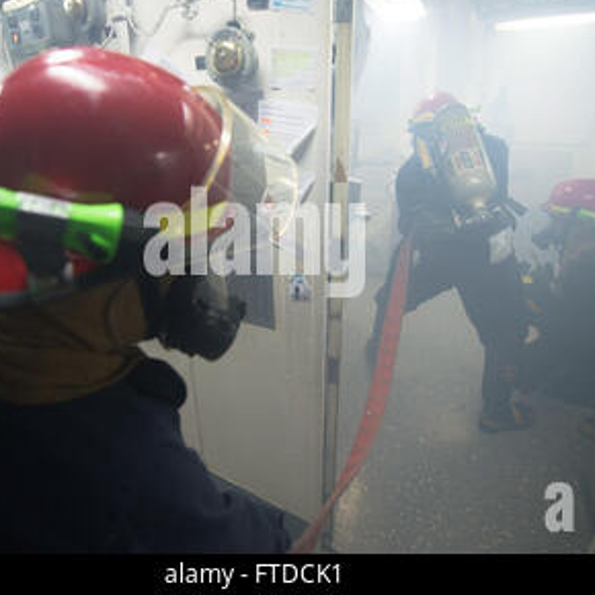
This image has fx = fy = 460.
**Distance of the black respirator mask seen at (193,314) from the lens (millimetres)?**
463 millimetres

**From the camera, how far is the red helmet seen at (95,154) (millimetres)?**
374 millimetres

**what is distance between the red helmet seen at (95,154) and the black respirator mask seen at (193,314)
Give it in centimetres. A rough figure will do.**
18 centimetres

